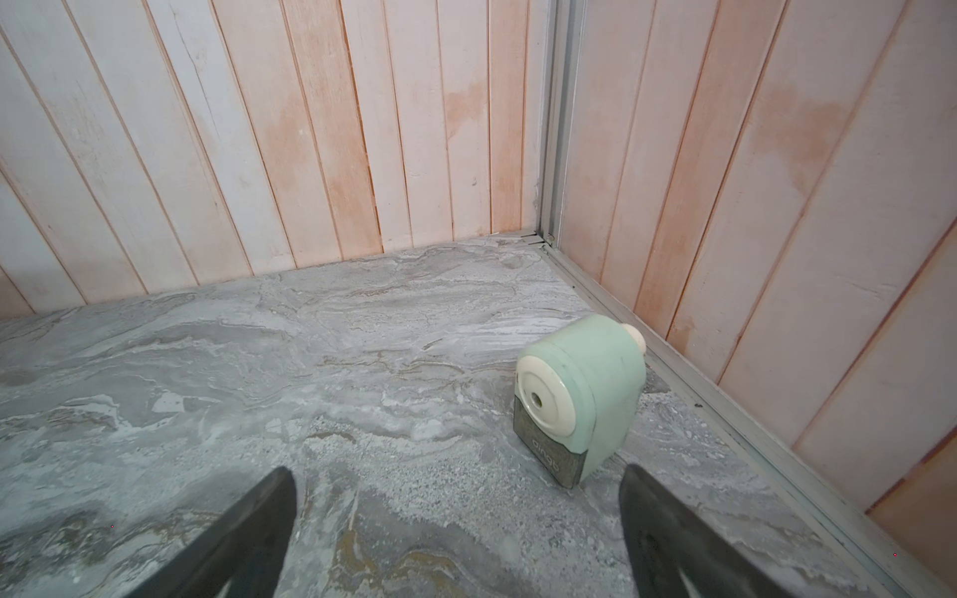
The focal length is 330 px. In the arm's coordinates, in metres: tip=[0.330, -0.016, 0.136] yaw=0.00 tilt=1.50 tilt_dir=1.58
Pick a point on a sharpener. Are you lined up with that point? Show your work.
Sharpener: pixel (579, 398)
Spot straight below the gripper: below the image
Offset right in the image ≈ 0.058 m
Offset up in the image ≈ 0.072 m
Image right, in the arm's axes = (cos(yaw), sin(yaw)) = (cos(0.00), sin(0.00)) = (1.000, 0.000)
Image up, in the arm's axes = (-sin(yaw), cos(yaw)) = (0.000, 1.000)
Move = offset right × image right + offset up × image up = 0.058 × (1.000, 0.000) + 0.072 × (0.000, 1.000) = (0.058, 0.072) m
Target = tip + move = (0.330, -0.016) + (0.058, 0.072) = (0.388, 0.056) m
Distance to move = √(0.058² + 0.072²) = 0.092 m
Lined up (within 0.02 m)? 0.092 ≥ 0.02, so no
